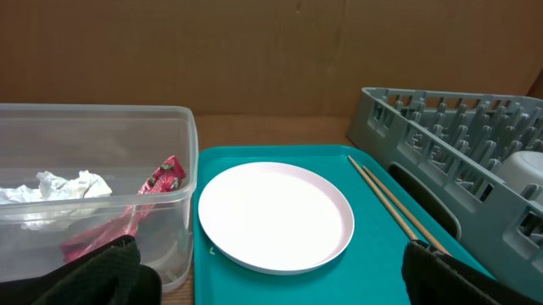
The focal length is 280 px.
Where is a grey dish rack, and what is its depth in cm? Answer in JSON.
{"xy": [433, 141], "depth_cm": 38.1}
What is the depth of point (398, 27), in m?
0.602
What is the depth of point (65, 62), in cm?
50.1
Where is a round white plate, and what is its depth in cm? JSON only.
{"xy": [276, 212], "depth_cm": 34.7}
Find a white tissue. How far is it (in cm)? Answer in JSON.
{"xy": [59, 189], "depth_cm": 28.8}
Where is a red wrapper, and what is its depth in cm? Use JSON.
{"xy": [163, 182], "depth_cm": 29.1}
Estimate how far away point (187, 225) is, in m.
0.231
